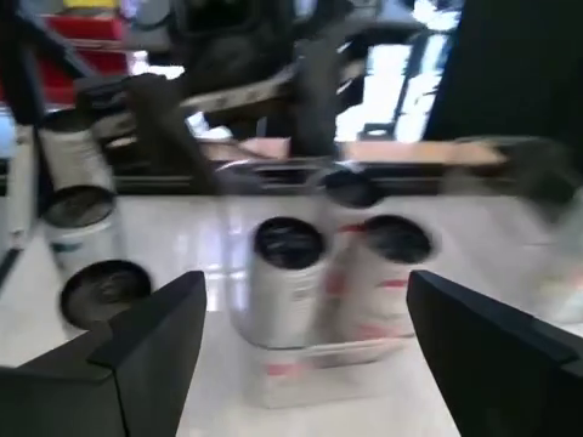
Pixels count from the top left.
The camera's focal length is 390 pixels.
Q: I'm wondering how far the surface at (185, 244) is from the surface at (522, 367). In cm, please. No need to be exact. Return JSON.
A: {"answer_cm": 46}
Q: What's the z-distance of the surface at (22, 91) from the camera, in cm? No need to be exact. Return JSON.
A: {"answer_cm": 45}
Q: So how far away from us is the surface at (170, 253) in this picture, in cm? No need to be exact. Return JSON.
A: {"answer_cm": 48}
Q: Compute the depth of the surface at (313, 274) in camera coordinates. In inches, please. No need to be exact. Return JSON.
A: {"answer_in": 10}
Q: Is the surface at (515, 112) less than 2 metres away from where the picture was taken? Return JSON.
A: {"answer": true}
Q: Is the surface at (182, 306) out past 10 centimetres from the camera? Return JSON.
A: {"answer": false}
